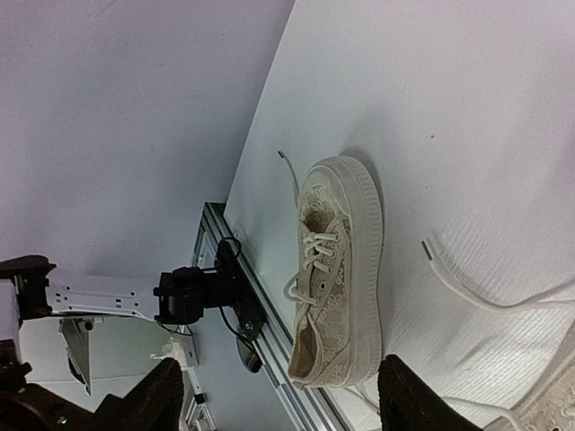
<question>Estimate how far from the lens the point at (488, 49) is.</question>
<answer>The depth is 19.6 cm.</answer>
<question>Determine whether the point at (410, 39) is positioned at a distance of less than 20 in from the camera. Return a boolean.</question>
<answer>True</answer>
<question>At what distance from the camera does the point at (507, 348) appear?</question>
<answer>Maybe 18.5 cm.</answer>
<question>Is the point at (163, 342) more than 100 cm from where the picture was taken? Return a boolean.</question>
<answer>False</answer>
